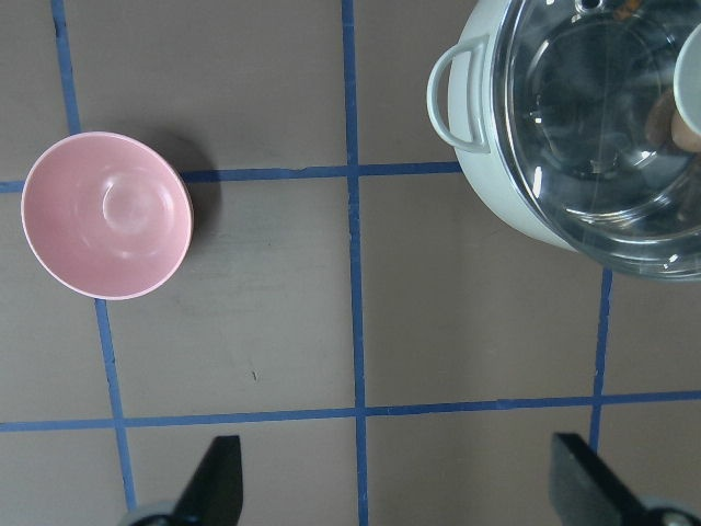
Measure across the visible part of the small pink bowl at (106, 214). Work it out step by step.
Physical size ≈ 13.5 cm
Edges: (44, 153), (169, 278)
Size in pixels = √((169 - 44)² + (278 - 153)²) = 177 px
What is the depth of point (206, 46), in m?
0.429
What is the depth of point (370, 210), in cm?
46.3
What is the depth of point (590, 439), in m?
0.520
